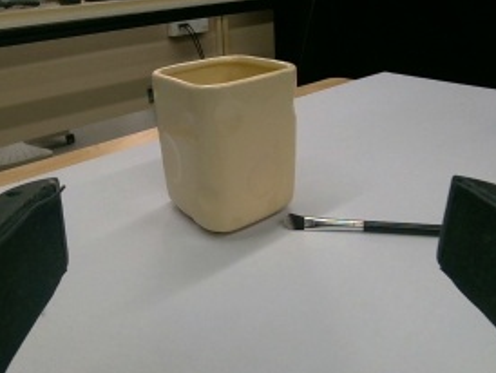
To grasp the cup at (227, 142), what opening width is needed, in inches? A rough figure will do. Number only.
4

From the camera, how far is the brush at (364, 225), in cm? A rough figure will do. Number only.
27

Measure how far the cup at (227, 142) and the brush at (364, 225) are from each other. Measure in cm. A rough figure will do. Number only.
12

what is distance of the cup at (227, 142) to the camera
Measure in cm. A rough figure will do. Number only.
24

